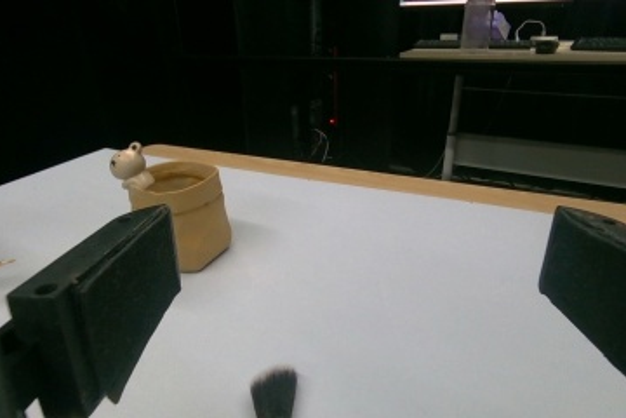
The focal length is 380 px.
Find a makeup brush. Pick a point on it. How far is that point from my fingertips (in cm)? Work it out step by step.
Where the fingertips would meet: at (357, 230), depth ~ 11.2 cm
Makeup brush: at (275, 384), depth ~ 21.7 cm
Forward = object depth - fingertip depth = 21.7 - 11.2 = 10.5 cm
Right of the fingertips ~ -3.9 cm
Down from the fingertips ~ 9.4 cm
Straight-line distance = sqrt(forward**2 + right**2 + down**2) = sqrt(10.5**2 + (-3.9)**2 + 9.4**2) = 14.6 cm
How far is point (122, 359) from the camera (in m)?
0.068
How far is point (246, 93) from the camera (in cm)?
143.9
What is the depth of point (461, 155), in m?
1.670
